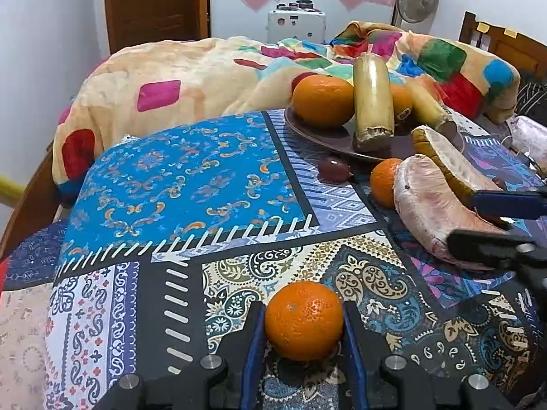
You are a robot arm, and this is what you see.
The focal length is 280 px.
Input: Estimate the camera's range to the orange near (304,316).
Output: 0.100 metres
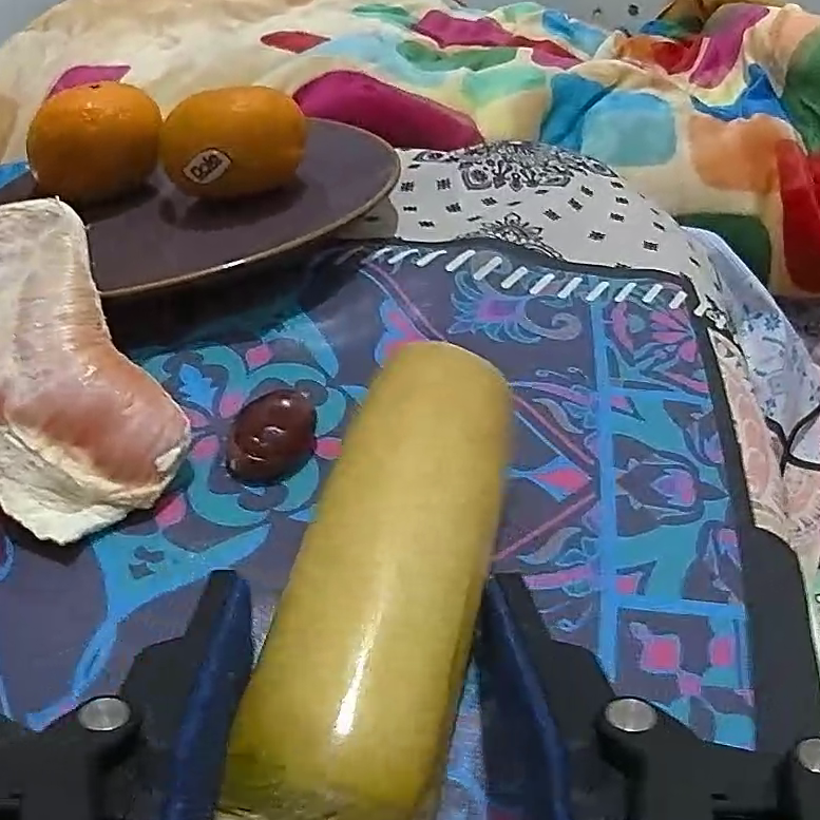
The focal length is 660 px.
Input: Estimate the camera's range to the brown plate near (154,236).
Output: 0.244 metres
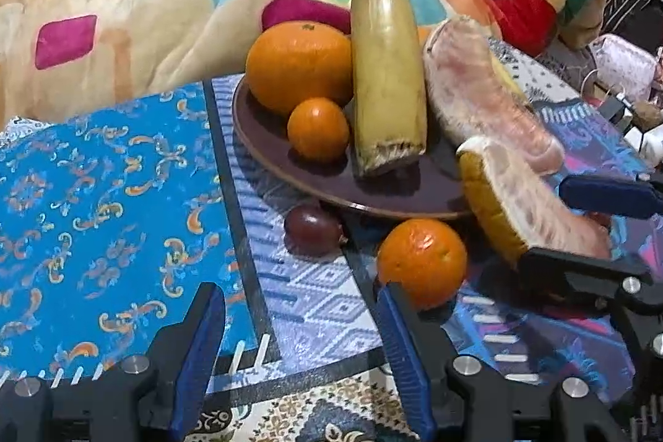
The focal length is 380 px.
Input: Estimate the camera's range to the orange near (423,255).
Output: 0.134 metres
